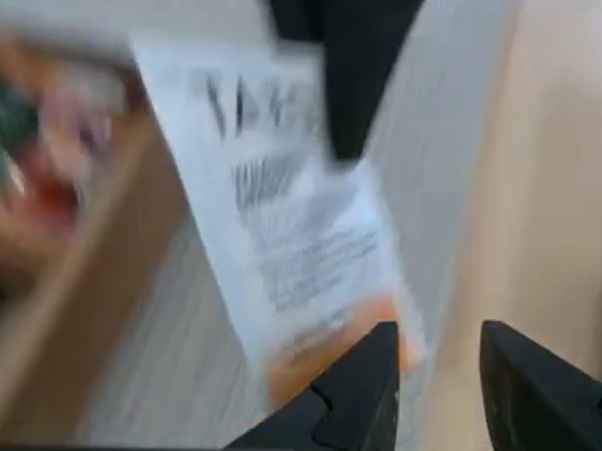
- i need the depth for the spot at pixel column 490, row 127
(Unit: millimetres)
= 267
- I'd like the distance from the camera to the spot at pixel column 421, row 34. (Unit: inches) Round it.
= 12
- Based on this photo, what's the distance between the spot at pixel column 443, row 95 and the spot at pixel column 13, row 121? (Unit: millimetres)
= 198
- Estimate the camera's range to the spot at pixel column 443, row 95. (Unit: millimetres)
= 278
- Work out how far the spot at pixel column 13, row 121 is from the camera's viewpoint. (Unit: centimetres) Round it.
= 21
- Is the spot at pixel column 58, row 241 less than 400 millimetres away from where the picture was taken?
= yep
